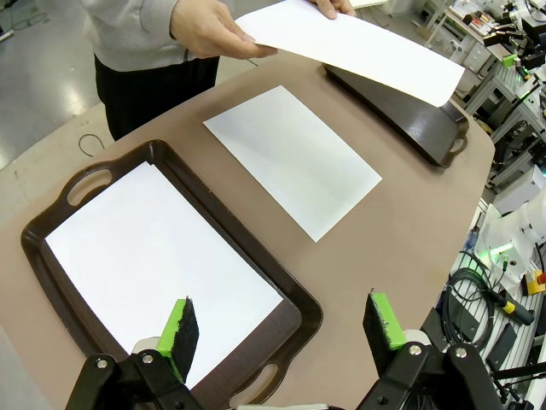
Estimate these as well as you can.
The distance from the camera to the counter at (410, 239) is 53.4 cm.
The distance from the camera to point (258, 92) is 61.4 cm.
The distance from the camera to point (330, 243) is 49.3 cm.
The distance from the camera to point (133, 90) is 60.9 cm.
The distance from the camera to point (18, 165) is 127.0 cm.
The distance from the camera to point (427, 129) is 69.5 cm.
